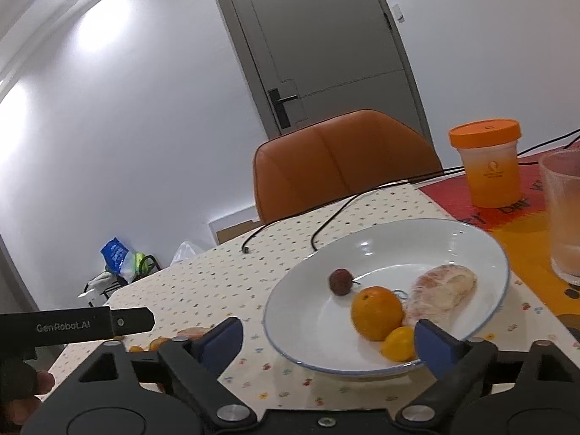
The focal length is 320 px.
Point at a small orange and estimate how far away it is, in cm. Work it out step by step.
Pixel: (377, 311)
Edge pixels: (355, 328), (395, 295)
Apparent span = sqrt((395 - 355)**2 + (328 - 295)**2) = 52 px
Real span ~ 3.8 cm
Distance = focal length * real span / apparent span = 320 * 3.8 / 52 = 23.4 cm
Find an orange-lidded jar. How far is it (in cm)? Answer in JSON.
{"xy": [485, 146], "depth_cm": 33.5}
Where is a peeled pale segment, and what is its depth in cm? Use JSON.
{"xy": [440, 289], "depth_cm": 23.7}
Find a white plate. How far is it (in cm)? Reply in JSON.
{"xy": [307, 321], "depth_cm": 27.5}
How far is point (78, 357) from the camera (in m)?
0.37
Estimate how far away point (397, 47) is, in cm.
148.3
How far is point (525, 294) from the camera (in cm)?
21.5
